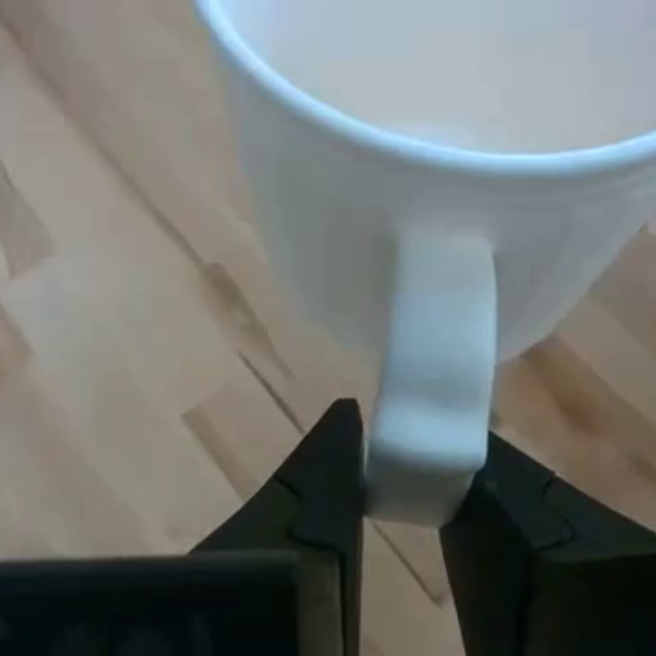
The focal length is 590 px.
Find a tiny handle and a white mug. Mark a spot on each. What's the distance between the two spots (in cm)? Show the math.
Tiny handle: pixel (430, 420), depth: about 7.4 cm
White mug: pixel (474, 133), depth: about 13.5 cm
Offset across the image: about 5.9 cm
Depth offset = 13.5 - 7.4 = 6.1 cm
Total distance = sqrt(offset across the image^2 + depth offset^2) = sqrt(5.9^2 + 6.1^2) = 8.5 cm
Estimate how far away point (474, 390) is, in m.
0.07
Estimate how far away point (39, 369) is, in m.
0.33
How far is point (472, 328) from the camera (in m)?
0.07
